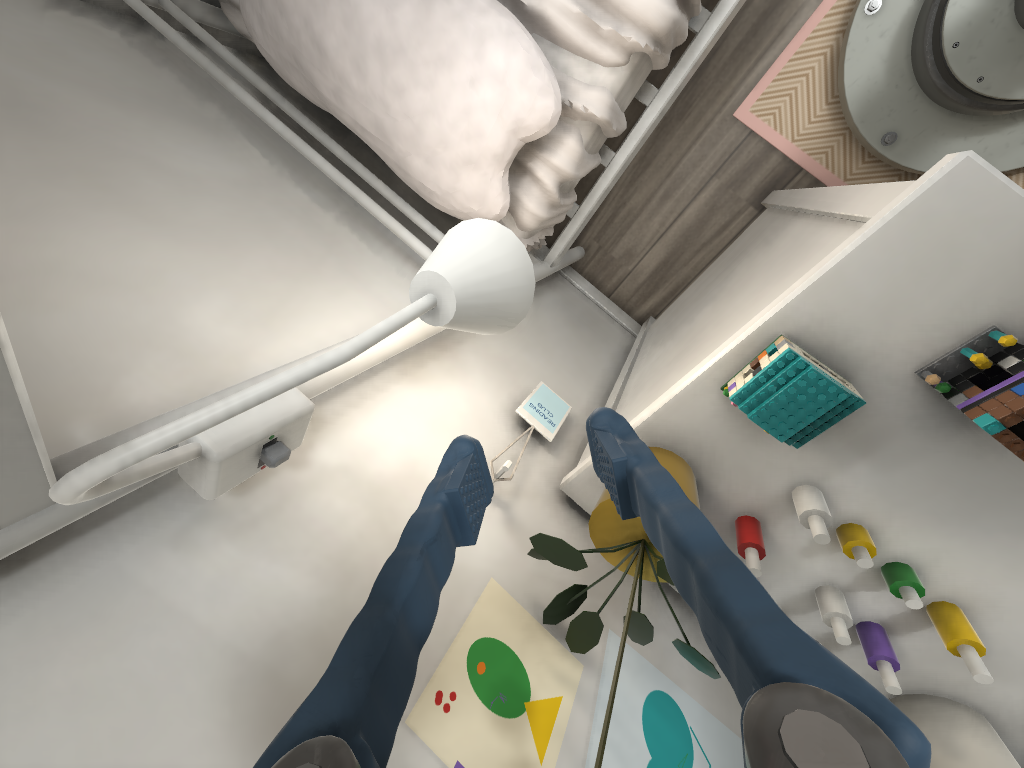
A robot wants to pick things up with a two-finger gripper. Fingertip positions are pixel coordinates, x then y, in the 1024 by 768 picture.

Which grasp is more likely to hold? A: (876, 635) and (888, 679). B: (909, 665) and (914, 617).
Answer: A

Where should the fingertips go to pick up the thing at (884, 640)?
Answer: [[838, 652], [928, 663]]

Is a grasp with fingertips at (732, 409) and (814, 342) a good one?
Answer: Yes

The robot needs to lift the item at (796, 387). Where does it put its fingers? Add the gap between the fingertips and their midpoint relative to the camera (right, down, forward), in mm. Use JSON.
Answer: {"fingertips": [[740, 415], [834, 355]], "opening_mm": 87, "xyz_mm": [241, 3, 339]}

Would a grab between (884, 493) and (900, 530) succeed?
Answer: No

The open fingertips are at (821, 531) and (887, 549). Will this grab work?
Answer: Yes

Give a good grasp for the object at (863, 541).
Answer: [[829, 543], [877, 530]]

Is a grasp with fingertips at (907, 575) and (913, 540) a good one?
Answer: No

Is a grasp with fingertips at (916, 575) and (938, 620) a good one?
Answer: No

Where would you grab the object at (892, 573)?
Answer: [[858, 582], [945, 571]]

